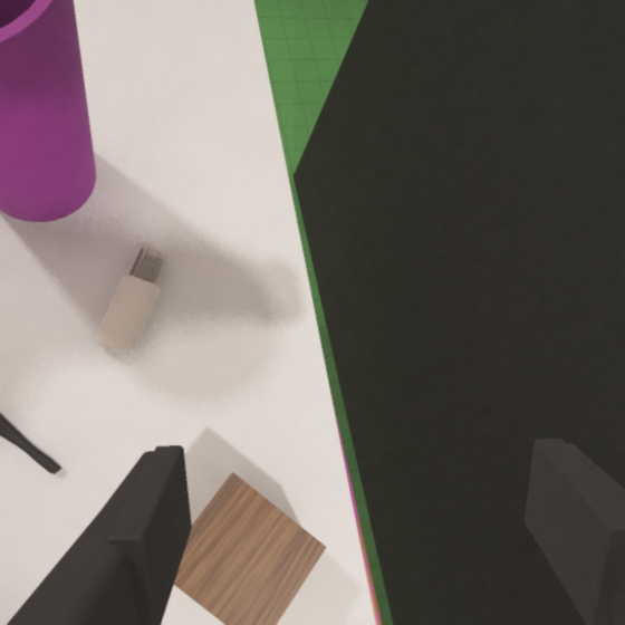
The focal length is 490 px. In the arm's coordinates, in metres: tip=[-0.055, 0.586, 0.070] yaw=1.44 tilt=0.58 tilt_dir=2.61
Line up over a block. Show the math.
Block: at (246, 557)
Spot straight below the gripper: (268, 458)
Offset right in the image ≈ -0.015 m
Offset up in the image ≈ -0.030 m
Image right, in the arm's axes = (cos(yaw), sin(yaw)) = (cos(1.44), sin(1.44)) = (0.130, 0.991)
Image up, in the arm's axes = (-sin(yaw), cos(yaw)) = (-0.991, 0.130)
Move = offset right × image right + offset up × image up = -0.015 × (0.130, 0.991) + (-0.030) × (-0.991, 0.130) = (0.028, -0.019) m
Target = tip + move = (-0.055, 0.586) + (0.028, -0.019) = (-0.027, 0.567) m
Distance to move = √(0.028² + (-0.019)²) = 0.034 m
Already lined up (within 0.02 m)? 0.034 ≥ 0.02, so no
